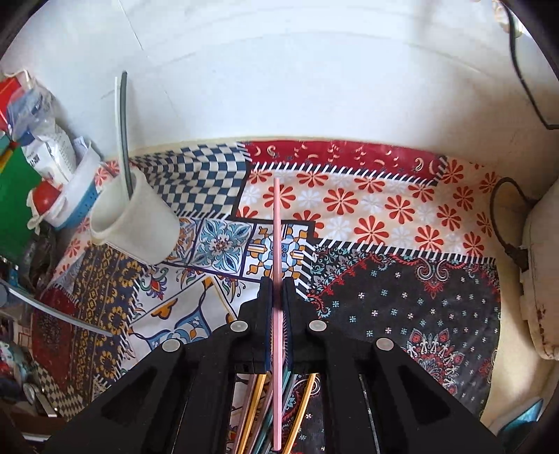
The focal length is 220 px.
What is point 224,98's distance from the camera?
0.210m

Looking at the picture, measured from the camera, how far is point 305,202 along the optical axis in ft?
0.816

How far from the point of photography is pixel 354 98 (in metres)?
0.176

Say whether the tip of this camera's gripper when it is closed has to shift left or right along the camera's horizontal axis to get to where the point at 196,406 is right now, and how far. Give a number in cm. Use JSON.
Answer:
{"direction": "left", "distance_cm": 2.2}

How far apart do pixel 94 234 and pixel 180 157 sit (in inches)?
7.16

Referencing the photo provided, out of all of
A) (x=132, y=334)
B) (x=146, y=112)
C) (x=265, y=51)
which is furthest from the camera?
(x=146, y=112)

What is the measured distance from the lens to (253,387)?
0.530 ft

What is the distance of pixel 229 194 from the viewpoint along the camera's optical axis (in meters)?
0.272

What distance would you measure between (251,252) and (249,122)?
154 mm

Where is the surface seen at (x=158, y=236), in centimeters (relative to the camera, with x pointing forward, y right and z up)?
(22.3, -13.2, -0.6)

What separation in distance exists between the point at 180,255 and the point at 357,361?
0.771 ft

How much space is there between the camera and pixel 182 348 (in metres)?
0.066

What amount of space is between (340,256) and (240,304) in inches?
4.40

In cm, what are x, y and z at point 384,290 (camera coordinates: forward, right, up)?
(18.6, 10.9, -5.8)

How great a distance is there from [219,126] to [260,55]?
0.116 meters

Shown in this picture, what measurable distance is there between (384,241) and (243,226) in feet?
0.523

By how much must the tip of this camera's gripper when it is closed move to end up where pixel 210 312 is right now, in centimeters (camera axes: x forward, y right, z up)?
(7.8, -6.7, -4.9)

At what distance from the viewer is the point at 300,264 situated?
21.7 cm

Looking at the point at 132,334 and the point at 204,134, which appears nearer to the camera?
the point at 132,334

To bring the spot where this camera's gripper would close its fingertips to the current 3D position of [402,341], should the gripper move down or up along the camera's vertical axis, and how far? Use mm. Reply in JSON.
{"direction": "down", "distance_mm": 69}

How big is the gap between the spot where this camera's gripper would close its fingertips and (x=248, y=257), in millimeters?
101

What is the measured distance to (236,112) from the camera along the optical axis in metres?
0.227

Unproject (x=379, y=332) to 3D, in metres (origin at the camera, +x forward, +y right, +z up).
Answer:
(0.168, 0.099, -0.096)

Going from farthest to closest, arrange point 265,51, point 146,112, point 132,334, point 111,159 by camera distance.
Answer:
point 111,159 > point 146,112 > point 132,334 > point 265,51

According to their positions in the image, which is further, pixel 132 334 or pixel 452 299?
pixel 132 334

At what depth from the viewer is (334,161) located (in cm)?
24.7

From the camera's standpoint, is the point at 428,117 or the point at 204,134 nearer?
the point at 428,117
